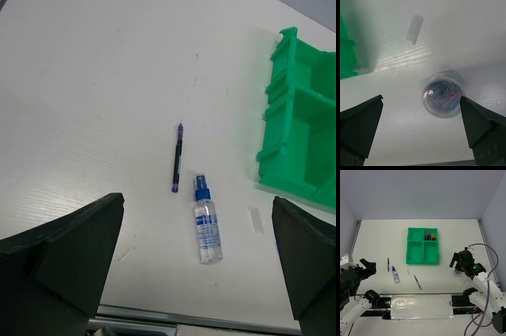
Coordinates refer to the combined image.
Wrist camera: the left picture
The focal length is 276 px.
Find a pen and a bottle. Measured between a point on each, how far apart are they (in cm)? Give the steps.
Pen: at (177, 158), depth ≈ 43.1 cm
Bottle: at (207, 227), depth ≈ 40.4 cm
Gap in the image plane ≈ 11.2 cm
Depth gap = 43.1 − 40.4 = 2.7 cm
Distance = √(gap in the image plane² + depth gap²) = √(11.2² + 2.7²) = 11.5 cm
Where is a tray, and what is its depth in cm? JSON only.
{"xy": [312, 150], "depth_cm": 53.1}
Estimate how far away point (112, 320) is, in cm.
34.2
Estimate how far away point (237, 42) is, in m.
0.557
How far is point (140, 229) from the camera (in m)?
0.387
